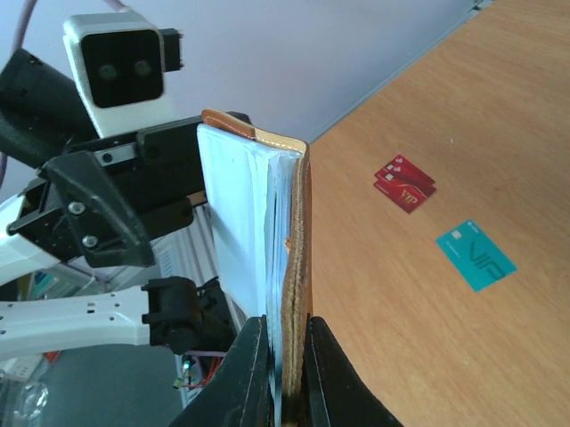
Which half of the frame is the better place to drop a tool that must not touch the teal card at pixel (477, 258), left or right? left
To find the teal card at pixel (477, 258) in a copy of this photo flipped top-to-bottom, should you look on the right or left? right
